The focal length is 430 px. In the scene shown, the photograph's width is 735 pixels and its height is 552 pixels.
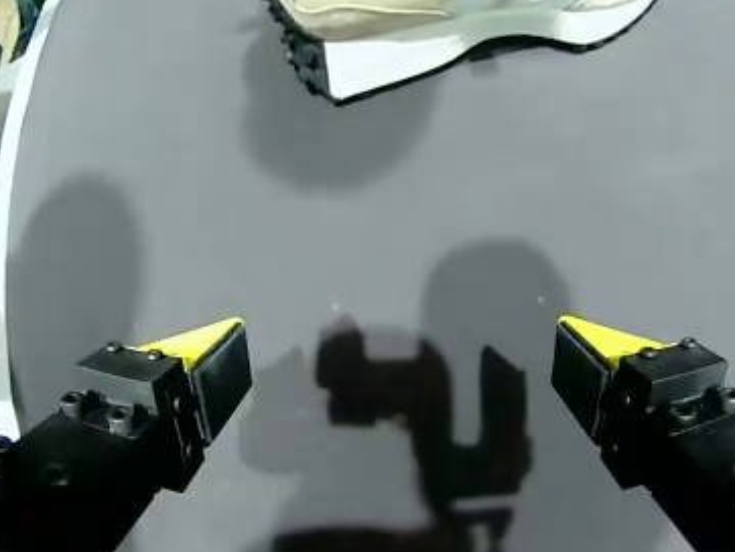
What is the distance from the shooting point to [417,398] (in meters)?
0.198

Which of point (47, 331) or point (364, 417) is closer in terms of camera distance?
point (364, 417)

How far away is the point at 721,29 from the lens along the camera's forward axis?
7.89 inches

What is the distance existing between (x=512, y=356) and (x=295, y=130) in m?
0.165

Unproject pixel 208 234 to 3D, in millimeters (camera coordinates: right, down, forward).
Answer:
(-88, -20, 226)

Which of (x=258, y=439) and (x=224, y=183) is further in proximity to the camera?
(x=224, y=183)

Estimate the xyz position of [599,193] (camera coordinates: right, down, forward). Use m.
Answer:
(0.122, -0.038, 0.200)

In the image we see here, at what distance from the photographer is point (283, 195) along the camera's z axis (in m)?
0.223

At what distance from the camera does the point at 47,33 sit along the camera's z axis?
291 mm

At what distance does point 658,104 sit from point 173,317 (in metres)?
0.309

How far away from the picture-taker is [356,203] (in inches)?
8.54

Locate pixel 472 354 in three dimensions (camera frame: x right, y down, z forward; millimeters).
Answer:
(48, 38, 198)

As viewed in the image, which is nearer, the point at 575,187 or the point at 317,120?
the point at 575,187

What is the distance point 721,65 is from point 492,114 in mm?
187

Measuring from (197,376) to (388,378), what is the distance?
0.410 ft

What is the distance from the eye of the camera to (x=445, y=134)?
8.52 inches

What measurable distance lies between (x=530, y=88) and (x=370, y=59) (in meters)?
0.094

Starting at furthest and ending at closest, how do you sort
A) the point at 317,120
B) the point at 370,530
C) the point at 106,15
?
the point at 106,15 > the point at 317,120 > the point at 370,530

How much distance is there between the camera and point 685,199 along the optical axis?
192 millimetres

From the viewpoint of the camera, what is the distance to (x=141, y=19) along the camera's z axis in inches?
10.50

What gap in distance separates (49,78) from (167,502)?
0.344 metres

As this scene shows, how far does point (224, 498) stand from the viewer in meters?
0.201

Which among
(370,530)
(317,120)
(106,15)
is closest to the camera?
(370,530)
